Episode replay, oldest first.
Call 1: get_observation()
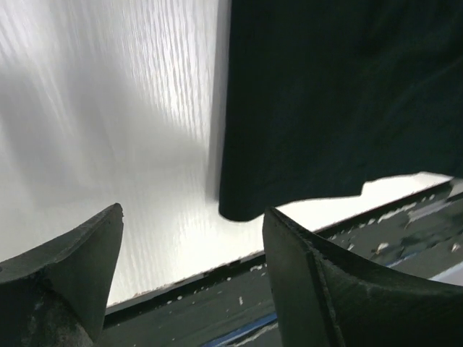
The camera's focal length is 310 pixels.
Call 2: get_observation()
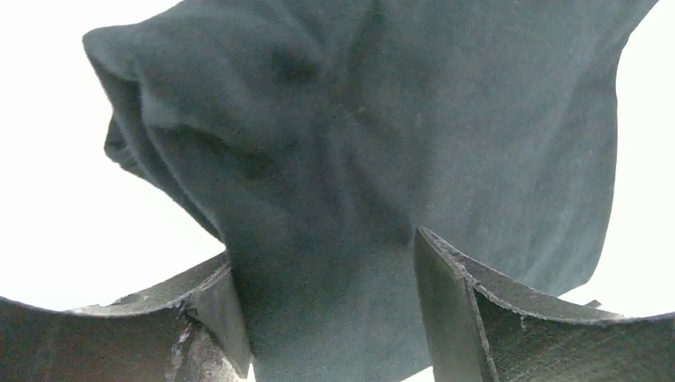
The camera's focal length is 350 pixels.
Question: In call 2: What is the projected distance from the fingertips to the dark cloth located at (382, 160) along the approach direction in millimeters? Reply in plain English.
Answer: Only counting the approach direction, the dark cloth located at (382, 160) is forward of the fingertip plane by 15 mm.

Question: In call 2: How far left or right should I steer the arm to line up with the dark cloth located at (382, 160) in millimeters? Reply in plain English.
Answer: The left-right offset of the dark cloth located at (382, 160) with respect to the end effector is 17 mm to the right.

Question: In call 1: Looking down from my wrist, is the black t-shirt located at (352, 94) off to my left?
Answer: No

